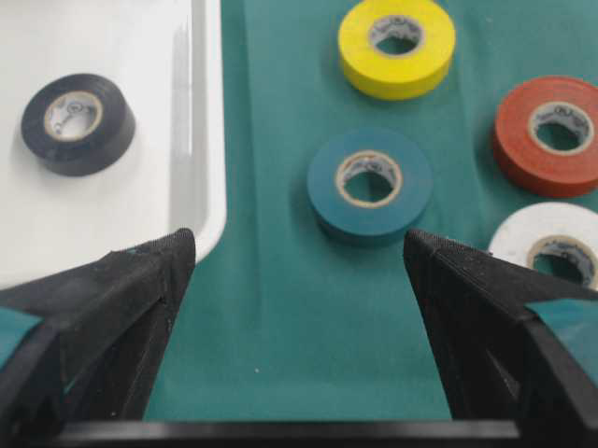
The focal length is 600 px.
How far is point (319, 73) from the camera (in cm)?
39.8
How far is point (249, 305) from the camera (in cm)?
33.3
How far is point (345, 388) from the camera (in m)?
0.309
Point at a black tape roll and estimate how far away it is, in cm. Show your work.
Pixel: (78, 125)
Opposite edges: (31, 150), (124, 101)
Apparent span = sqrt((124 - 31)^2 + (150 - 101)^2) = 105 px
Actual span: about 6.4 cm
Depth = focal length * actual span / apparent span = 600 * 6.4 / 105 = 36.6 cm
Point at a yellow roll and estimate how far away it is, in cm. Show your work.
Pixel: (383, 75)
Opposite edges: (340, 49), (453, 49)
Apparent span = 453 - 340 = 113 px
Actual span: about 7.1 cm
Depth = focal length * actual span / apparent span = 600 * 7.1 / 113 = 37.7 cm
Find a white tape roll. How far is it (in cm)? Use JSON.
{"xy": [557, 229], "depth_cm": 31.6}
